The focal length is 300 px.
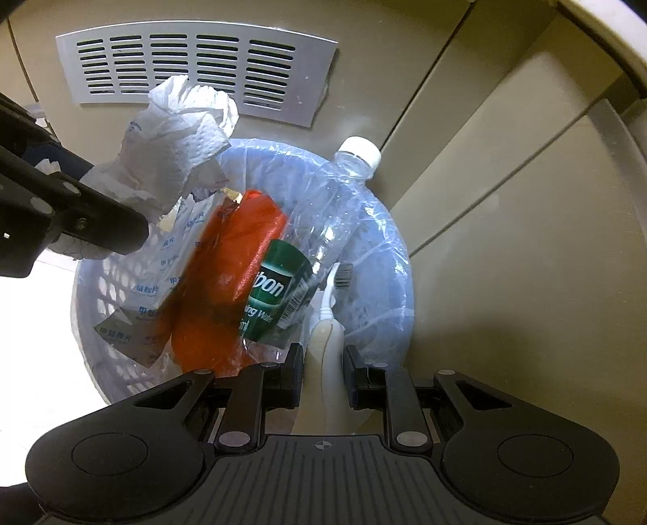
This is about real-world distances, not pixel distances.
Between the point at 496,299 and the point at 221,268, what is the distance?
0.488ft

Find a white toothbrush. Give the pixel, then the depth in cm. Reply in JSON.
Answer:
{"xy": [328, 335], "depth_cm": 14.9}

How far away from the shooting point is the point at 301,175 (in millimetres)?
229

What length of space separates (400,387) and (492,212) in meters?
0.12

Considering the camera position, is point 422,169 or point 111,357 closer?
point 111,357

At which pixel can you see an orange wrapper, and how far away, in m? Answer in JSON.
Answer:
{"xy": [231, 275], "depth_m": 0.166}

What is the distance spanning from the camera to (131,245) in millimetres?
97

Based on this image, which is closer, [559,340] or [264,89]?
[559,340]

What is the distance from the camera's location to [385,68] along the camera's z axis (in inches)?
5.94

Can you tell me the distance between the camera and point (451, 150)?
193 millimetres

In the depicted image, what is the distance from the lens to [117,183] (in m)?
0.10

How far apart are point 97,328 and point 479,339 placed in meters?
0.20

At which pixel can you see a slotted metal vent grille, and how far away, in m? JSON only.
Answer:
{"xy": [194, 65], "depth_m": 0.158}

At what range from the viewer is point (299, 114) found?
0.20 metres

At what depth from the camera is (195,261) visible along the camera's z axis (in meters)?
0.18

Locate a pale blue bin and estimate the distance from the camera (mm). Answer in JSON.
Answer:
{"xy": [396, 275], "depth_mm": 208}

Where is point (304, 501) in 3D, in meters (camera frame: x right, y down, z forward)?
(-0.002, 0.038, 0.041)

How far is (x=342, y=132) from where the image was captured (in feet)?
0.68

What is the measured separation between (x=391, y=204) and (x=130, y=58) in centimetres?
26.4

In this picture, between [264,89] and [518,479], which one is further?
[264,89]

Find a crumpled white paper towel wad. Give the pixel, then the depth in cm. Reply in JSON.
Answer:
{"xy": [182, 137], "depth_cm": 9.8}

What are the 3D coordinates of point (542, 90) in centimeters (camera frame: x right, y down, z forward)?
(11.7, -9.8, 10.1)

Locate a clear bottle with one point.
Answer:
[324, 194]
